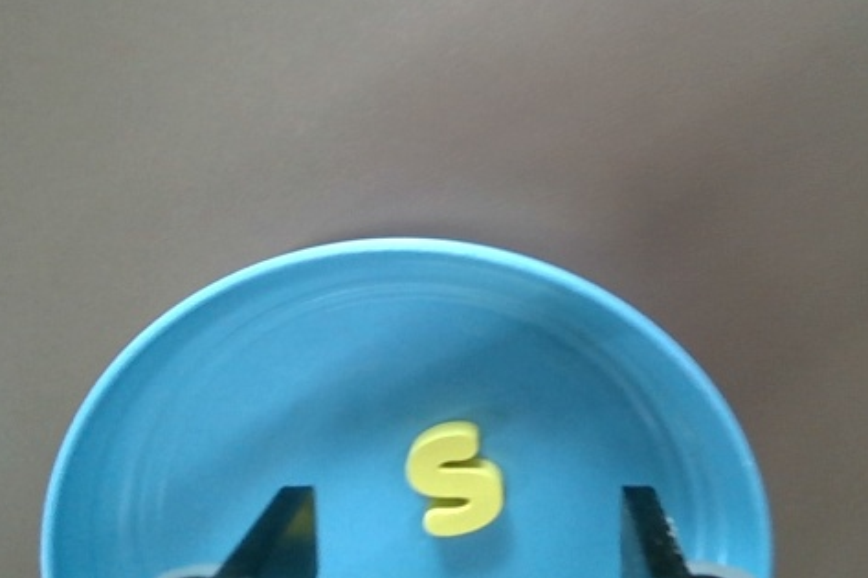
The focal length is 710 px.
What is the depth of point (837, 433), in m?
0.213
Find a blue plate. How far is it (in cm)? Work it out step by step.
Pixel: (305, 367)
Opposite edges: (57, 458), (753, 458)
Size in pixels = 753 - 57 = 696 px
Physical size ≈ 18.0 cm
Distance from the camera = focal length · physical size / size in pixels = 710 · 18.0 / 696 = 18.4 cm
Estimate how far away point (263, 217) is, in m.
0.194
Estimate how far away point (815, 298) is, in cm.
20.3
